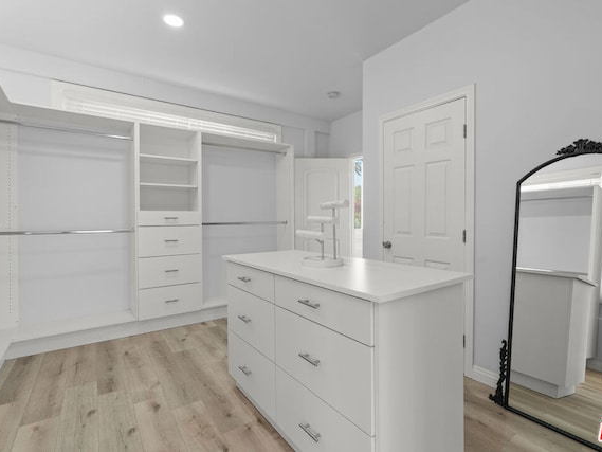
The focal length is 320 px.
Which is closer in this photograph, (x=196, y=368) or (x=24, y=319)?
(x=196, y=368)

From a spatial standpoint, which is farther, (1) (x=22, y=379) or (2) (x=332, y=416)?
(1) (x=22, y=379)

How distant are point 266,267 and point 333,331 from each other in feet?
1.90

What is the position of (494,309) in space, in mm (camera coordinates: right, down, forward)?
(1301, 560, 2119)

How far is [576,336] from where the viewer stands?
1604mm

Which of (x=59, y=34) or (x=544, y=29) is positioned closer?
(x=544, y=29)

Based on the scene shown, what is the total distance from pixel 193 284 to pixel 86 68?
2.37 meters

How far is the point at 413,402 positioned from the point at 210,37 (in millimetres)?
2984

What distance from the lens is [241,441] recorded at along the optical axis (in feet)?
5.38

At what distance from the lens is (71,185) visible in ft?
10.6

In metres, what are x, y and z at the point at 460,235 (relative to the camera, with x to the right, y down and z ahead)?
(1.17, 0.07, 2.32)

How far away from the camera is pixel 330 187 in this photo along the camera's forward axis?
4582mm

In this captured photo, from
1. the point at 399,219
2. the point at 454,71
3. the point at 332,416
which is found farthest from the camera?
the point at 399,219

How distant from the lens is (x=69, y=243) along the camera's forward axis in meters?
3.23

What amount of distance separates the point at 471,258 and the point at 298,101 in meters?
2.96

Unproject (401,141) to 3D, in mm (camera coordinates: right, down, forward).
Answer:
(872, -732, 2756)

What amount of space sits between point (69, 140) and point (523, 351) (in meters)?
4.12

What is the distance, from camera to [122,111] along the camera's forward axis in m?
3.47

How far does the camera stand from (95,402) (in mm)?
2029

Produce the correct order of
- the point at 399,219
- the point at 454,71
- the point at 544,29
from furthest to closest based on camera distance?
the point at 399,219 → the point at 454,71 → the point at 544,29

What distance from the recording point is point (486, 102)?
215cm

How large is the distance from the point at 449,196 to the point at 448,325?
4.44 feet

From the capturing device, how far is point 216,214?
4080 millimetres
